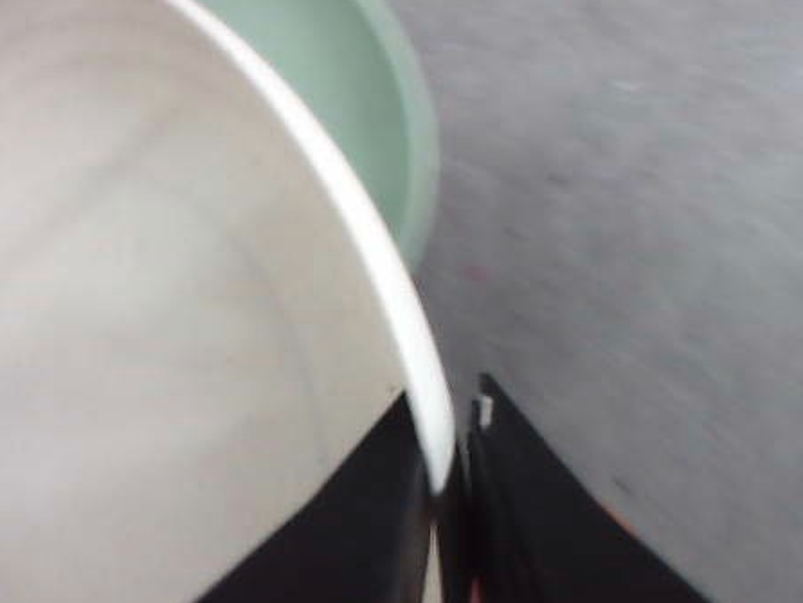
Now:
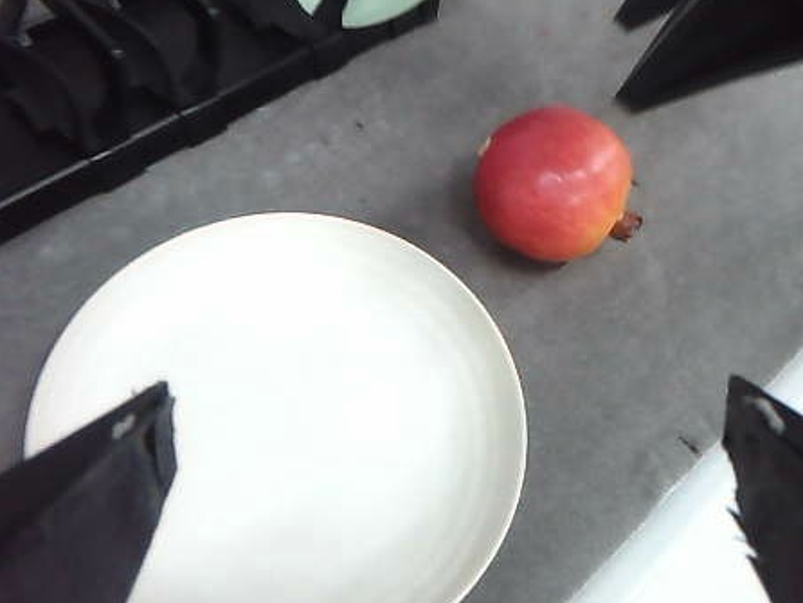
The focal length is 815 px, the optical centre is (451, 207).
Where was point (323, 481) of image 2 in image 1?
out of view
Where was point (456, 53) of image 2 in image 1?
hidden
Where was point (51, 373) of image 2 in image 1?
out of view
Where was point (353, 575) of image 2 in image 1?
out of view
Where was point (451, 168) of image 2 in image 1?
hidden
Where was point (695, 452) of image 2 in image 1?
out of view
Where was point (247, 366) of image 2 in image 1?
out of view
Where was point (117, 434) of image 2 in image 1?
on the gripper
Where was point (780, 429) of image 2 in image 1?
on the gripper
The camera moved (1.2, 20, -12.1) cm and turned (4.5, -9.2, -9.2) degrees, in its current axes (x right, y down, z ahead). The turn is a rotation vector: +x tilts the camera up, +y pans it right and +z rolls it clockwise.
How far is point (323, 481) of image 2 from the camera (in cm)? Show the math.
Same point in image 1: out of view, so can't triangulate
Estimated depth ≈ 35.3 cm
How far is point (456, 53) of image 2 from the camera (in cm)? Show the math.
Same point in image 1: hidden, so can't triangulate
Estimated depth ≈ 53.8 cm
